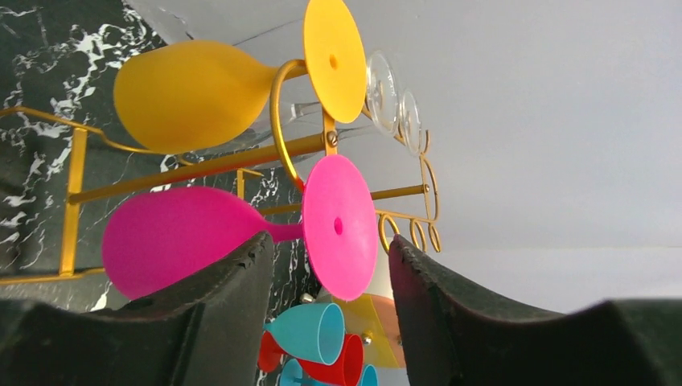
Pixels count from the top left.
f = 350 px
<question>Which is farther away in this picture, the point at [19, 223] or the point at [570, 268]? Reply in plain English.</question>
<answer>Looks like the point at [570, 268].</answer>
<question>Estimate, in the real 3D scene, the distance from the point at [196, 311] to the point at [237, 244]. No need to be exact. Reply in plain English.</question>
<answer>136 mm or so.</answer>
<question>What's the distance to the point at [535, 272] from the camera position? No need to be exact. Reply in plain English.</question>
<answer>Close to 890 mm.</answer>
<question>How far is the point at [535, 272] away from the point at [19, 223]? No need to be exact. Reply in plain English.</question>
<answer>Looks like 1008 mm.</answer>
